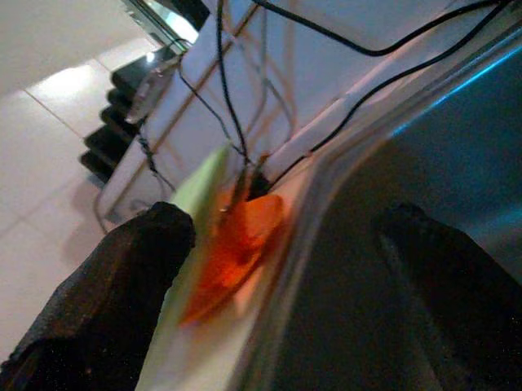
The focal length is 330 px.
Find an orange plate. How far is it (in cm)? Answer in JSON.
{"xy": [247, 228], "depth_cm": 39.9}
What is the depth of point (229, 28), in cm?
40.1
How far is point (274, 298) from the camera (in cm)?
28.2
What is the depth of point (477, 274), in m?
0.070
